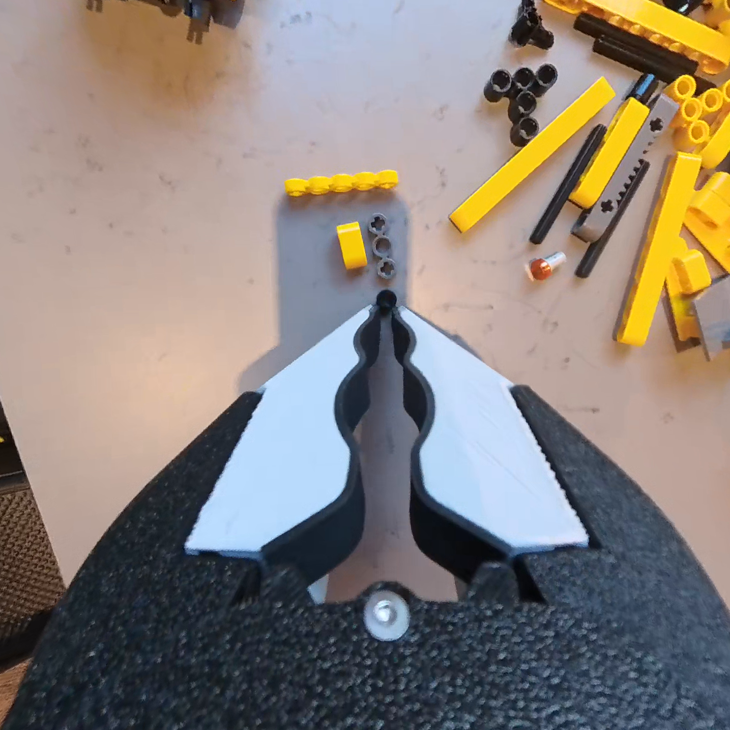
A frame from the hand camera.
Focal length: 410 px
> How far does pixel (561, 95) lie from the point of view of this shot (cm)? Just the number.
14
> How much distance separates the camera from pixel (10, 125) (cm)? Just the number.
14
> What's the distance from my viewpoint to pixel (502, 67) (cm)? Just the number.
14
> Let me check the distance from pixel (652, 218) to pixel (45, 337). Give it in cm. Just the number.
23
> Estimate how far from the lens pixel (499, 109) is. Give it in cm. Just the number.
14
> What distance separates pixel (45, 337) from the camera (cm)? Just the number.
16
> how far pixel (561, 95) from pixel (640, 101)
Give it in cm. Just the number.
3
